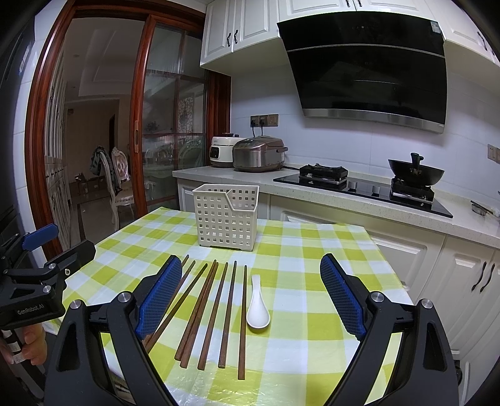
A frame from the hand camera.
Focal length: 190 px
- Which way should the gripper drift, left or right, to bump into the black wok?
- right
- If a person has spotted the rice cooker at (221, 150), is looking leftward in the picture the right advice for finding the black wok?
- no
- If the two objects were actually the same size, which would look smaller in the image, the rice cooker or the black wok?
- the rice cooker
